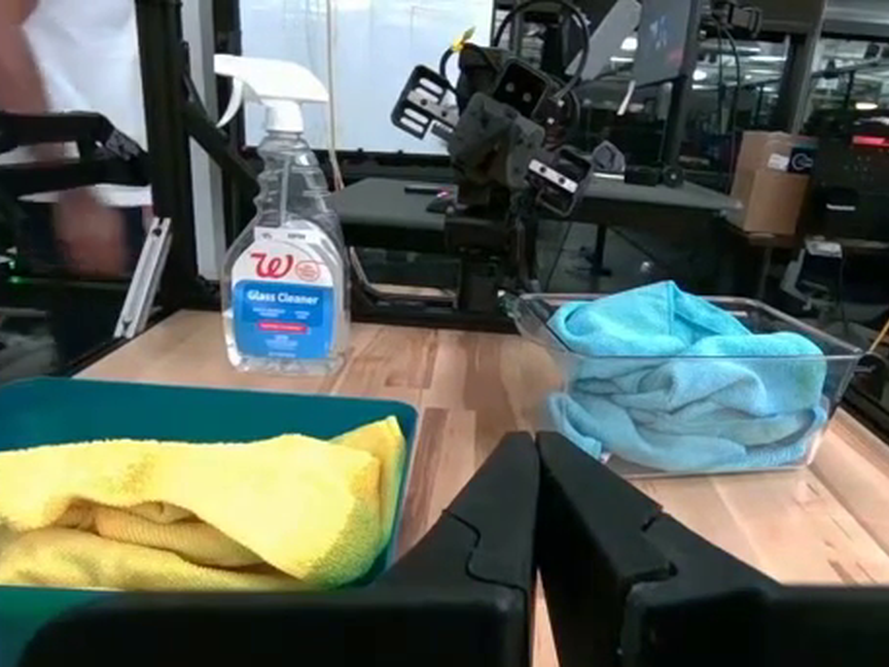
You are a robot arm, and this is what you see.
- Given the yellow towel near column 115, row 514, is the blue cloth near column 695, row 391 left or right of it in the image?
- Right
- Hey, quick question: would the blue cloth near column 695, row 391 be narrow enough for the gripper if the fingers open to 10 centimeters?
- No
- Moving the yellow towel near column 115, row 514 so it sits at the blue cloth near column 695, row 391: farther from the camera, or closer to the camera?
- Farther
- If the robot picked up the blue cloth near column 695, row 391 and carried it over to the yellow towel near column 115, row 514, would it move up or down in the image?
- Down
